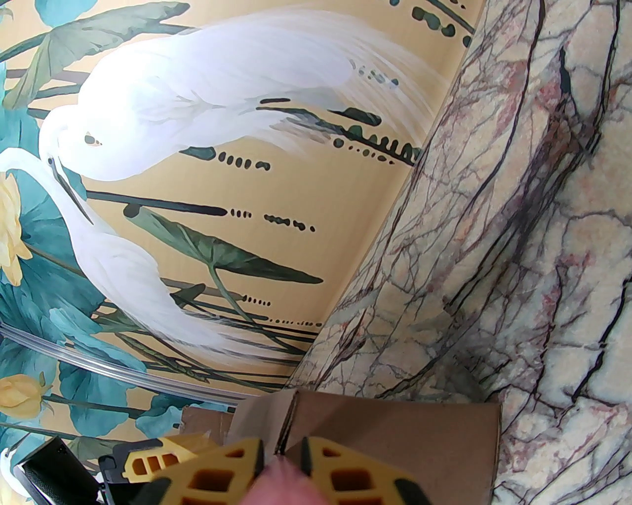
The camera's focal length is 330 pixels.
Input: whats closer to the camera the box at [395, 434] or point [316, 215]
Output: The box at [395, 434]
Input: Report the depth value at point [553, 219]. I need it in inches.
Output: About 6.8 in
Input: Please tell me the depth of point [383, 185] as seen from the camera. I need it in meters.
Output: About 0.462 m
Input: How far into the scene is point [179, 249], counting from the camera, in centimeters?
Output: About 55.0 cm
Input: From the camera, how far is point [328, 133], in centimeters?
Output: About 41.5 cm
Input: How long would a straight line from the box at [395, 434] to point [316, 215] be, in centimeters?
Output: About 37.7 cm
